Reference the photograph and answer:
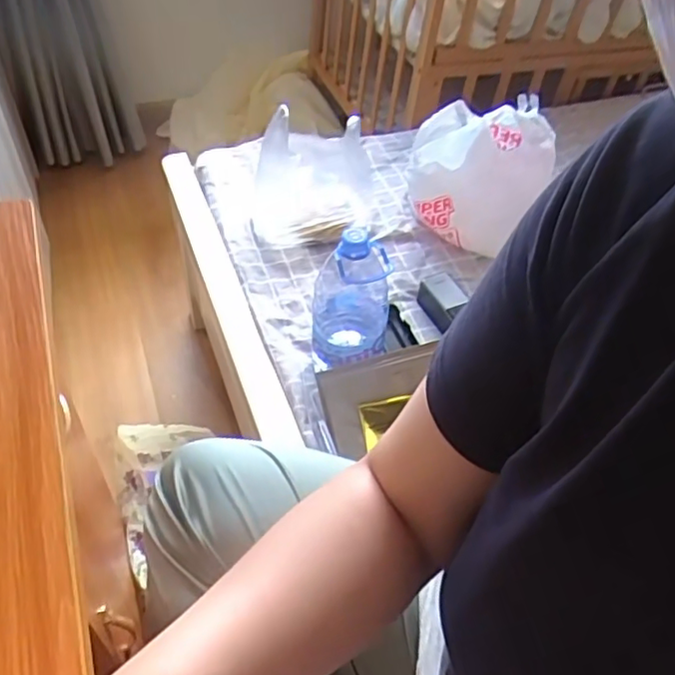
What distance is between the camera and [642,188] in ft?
0.814

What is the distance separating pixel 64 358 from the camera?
1.324 metres

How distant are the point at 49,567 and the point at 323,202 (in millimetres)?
811

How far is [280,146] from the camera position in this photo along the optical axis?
1.075 metres

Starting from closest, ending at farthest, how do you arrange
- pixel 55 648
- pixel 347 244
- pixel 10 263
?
pixel 55 648
pixel 10 263
pixel 347 244

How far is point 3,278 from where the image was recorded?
1.664 feet

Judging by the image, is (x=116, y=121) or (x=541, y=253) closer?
(x=541, y=253)

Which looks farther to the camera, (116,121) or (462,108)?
(116,121)

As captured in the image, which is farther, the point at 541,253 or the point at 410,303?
the point at 410,303

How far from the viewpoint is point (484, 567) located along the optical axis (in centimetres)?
29.6

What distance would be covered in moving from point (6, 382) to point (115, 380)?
972 mm

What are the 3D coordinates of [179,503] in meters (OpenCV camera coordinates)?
(-0.144, 0.151, 0.574)

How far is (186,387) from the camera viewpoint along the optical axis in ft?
4.750

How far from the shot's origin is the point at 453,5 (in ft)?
4.006

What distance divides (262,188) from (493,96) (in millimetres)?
636

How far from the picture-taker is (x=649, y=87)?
4.865ft

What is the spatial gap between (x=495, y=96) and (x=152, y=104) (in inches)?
43.11

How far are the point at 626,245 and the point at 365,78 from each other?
4.658 ft

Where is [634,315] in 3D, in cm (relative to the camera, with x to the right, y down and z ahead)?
(11.5, -0.9, 24.4)

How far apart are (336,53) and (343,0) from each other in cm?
15.9

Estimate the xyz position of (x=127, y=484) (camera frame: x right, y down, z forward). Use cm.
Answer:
(-33.3, 23.4, 99.9)

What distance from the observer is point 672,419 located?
0.740 ft

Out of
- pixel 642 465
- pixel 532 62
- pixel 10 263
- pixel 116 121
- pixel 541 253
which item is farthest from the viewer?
pixel 116 121
